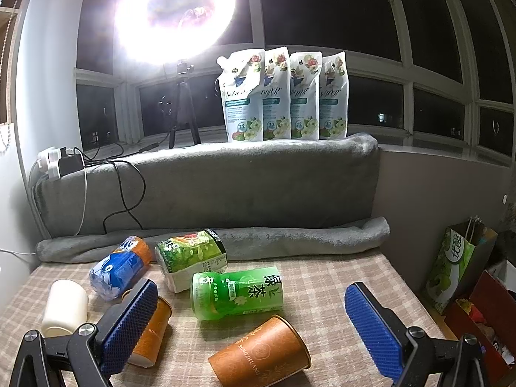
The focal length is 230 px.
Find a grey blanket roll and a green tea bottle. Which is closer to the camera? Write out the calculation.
Grey blanket roll: at (285, 239), depth ≈ 39.2 cm
Green tea bottle: at (237, 292), depth ≈ 26.8 cm
Compare the depths: 26.8 < 39.2
Closer to the camera: green tea bottle
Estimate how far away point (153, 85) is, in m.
0.974
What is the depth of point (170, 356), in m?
0.232
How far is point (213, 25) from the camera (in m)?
0.354
